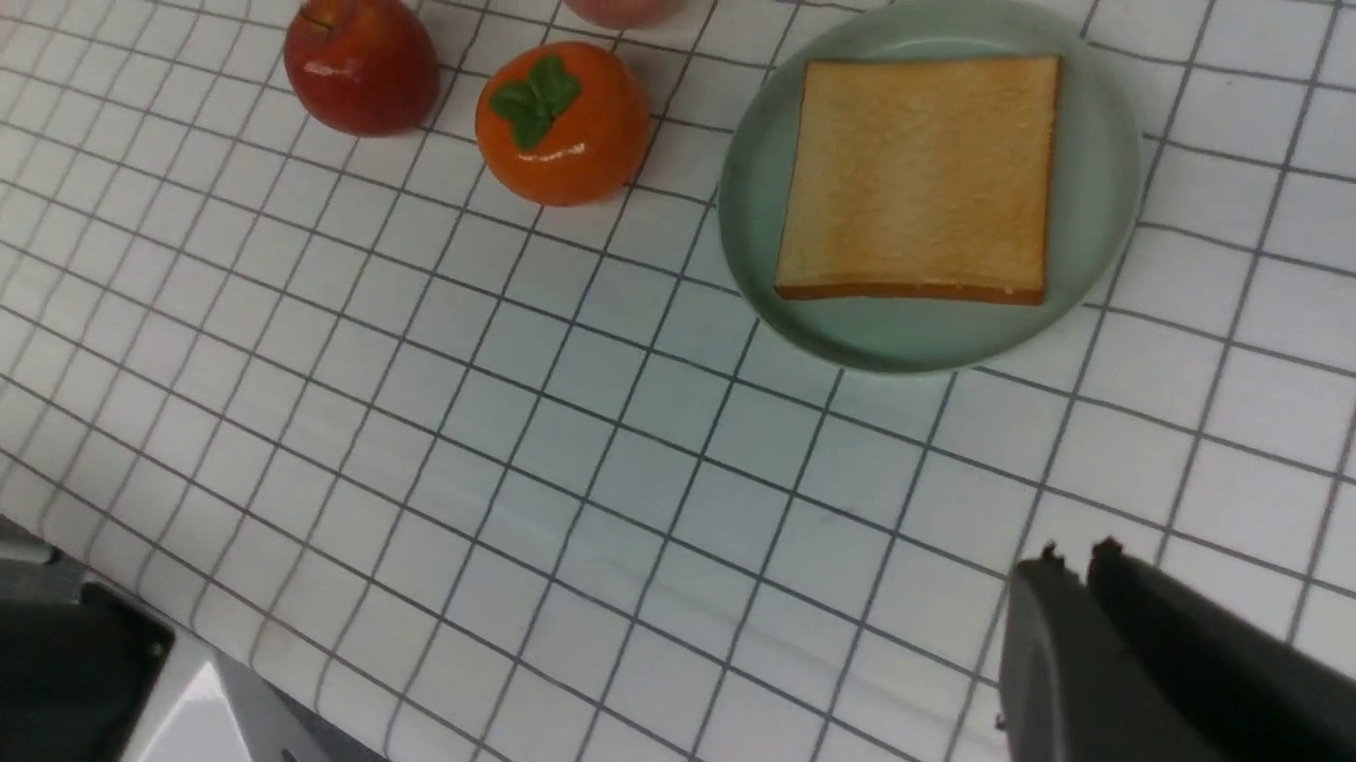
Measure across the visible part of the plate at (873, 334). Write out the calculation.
True size ≈ 18.5 cm
Opposite edges: (719, 186), (1140, 186)
Apparent size = 1140 - 719 = 421 px
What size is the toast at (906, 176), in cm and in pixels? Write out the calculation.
True size ≈ 10.9 cm
Opposite edges: (794, 174), (1049, 180)
Apparent size = sqrt((1049 - 794)^2 + (180 - 174)^2) = 255 px
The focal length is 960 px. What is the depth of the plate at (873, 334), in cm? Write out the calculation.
Distance from the camera = focal length * true size / apparent size = 960 * 18.5 / 421 = 42.2 cm
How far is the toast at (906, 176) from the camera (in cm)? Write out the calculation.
Distance from the camera = focal length * true size / apparent size = 960 * 10.9 / 255 = 41.0 cm
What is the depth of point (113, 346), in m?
0.621
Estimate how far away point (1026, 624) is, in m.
0.097
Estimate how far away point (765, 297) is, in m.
0.450
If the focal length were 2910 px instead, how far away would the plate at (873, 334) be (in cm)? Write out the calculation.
Distance from the camera = focal length * true size / apparent size = 2910 * 18.5 / 421 = 127.9 cm
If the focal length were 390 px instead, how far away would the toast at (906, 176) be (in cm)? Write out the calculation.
Distance from the camera = focal length * true size / apparent size = 390 * 10.9 / 255 = 16.7 cm
